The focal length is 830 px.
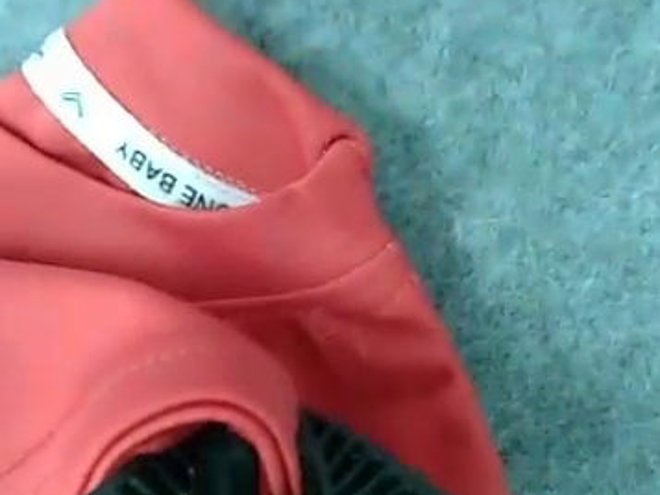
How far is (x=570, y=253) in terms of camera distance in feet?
0.57

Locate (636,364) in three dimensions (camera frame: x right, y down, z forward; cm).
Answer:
(6.6, 2.5, 17.8)

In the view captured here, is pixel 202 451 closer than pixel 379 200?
Yes

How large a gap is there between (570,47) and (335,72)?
4.7cm

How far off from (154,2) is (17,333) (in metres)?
0.06

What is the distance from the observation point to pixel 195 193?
0.15 metres

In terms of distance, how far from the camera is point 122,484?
104 mm

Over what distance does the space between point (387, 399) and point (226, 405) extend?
0.05m

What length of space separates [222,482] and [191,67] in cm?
7.7

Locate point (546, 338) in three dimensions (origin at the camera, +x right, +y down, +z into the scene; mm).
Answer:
(46, 19, 177)

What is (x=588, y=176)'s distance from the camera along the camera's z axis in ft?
0.57

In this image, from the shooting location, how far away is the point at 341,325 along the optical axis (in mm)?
157

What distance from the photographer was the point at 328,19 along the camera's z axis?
169mm

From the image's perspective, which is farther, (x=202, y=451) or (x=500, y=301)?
(x=500, y=301)

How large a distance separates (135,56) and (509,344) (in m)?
0.10

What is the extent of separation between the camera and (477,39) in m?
0.17

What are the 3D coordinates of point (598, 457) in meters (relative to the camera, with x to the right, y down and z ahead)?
(0.058, 0.046, 0.180)

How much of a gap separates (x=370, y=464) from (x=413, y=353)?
49 millimetres

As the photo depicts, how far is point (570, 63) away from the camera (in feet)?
0.56

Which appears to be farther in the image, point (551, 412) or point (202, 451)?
point (551, 412)

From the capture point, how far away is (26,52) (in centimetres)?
16.8
